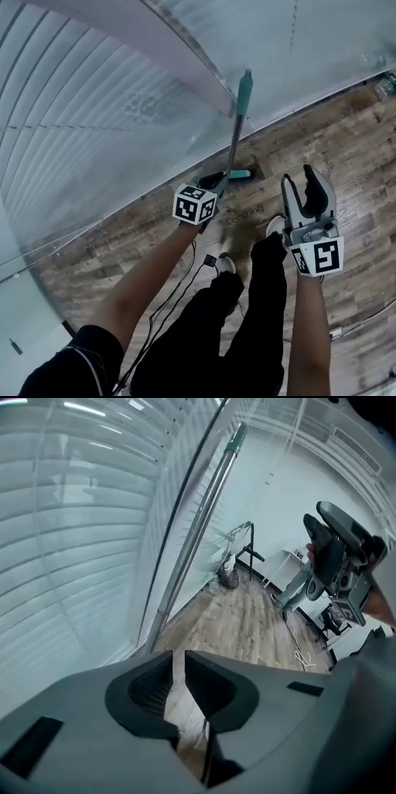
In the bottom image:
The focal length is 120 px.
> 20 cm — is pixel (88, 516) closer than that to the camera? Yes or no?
yes
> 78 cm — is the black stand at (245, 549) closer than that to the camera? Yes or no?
no
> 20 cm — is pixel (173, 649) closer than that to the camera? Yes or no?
no
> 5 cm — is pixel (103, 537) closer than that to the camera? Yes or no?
no
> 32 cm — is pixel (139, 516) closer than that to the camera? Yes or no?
yes
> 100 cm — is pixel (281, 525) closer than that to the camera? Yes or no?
no
